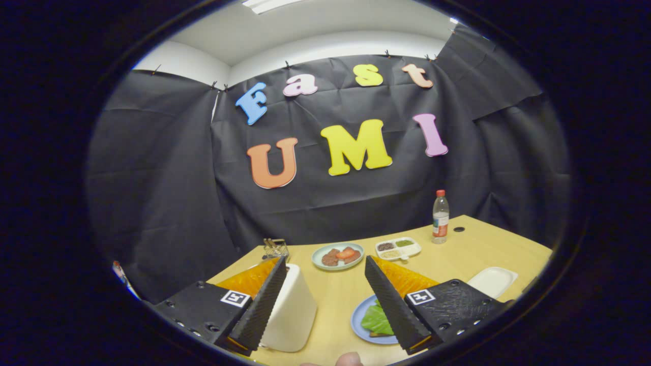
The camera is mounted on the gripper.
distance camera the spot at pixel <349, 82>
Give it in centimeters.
85.8
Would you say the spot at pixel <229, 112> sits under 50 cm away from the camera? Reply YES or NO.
NO
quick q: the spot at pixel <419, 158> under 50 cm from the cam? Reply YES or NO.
NO
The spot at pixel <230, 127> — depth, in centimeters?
88.5
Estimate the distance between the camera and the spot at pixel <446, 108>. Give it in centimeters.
76.2
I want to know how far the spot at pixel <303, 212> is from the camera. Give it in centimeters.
88.6
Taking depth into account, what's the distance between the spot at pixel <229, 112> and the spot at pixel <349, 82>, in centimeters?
86.7
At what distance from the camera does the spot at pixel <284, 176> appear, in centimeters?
89.9
